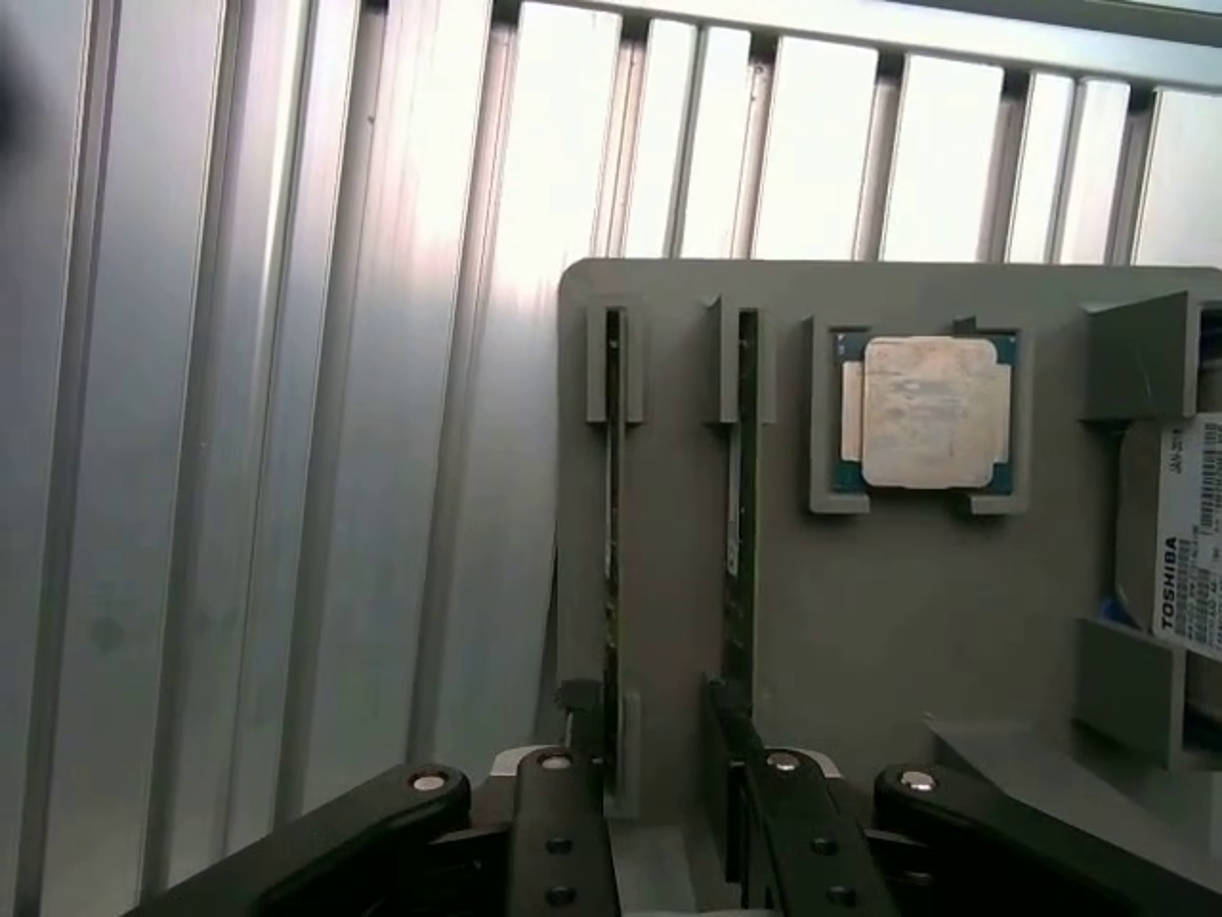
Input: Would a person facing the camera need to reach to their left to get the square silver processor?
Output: Yes
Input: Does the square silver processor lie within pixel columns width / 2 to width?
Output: Yes
